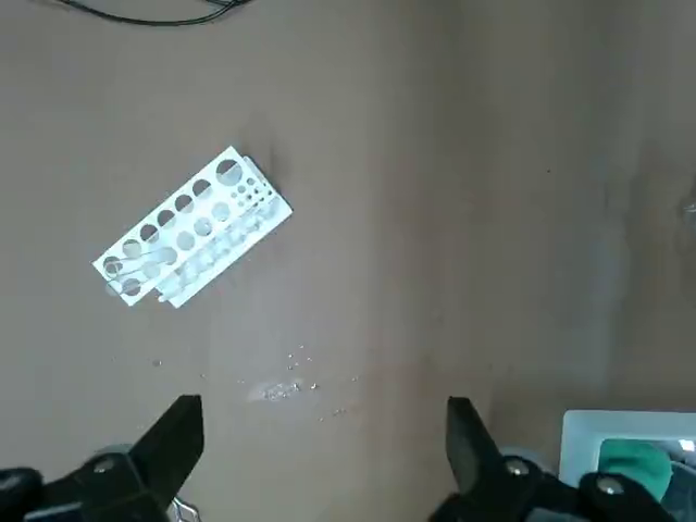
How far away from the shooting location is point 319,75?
0.57 m

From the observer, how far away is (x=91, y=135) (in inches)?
22.71

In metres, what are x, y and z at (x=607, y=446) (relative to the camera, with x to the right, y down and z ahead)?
(0.376, 0.262, 0.611)

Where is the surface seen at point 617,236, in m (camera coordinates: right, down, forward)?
(0.387, -0.044, 0.606)

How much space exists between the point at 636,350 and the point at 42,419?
2.961ft

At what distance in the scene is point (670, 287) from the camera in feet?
2.02

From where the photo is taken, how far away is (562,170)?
0.59 metres

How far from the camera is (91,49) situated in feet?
1.84

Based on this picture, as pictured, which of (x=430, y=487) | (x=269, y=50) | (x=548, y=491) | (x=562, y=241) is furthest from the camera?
(x=430, y=487)

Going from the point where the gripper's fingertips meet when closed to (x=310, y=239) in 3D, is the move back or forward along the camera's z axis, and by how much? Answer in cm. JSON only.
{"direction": "forward", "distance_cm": 44.4}

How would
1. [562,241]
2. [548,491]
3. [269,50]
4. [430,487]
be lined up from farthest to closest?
1. [430,487]
2. [562,241]
3. [269,50]
4. [548,491]

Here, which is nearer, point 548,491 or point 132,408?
point 548,491

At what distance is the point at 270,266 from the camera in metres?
0.60

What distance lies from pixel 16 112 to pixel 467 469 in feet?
2.36

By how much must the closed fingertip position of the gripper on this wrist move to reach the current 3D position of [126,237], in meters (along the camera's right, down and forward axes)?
(-0.259, -0.086, 0.346)

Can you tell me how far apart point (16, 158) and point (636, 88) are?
0.86 metres

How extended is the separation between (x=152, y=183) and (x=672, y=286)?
76.7 centimetres

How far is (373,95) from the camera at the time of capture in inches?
22.62

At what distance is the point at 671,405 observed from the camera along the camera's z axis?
25.28 inches

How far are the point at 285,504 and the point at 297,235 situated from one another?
421 mm

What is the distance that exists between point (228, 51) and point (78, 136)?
238 mm

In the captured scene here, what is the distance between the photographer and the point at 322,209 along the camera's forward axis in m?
0.59

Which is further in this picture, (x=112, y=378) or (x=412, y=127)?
(x=112, y=378)

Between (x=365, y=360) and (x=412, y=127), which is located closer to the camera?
(x=412, y=127)

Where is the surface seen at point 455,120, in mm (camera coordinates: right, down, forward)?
(145, -203, 581)

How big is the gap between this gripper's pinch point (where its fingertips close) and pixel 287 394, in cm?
50.4

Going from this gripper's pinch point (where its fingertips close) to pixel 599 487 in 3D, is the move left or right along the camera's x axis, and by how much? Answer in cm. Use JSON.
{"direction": "right", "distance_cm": 6.1}
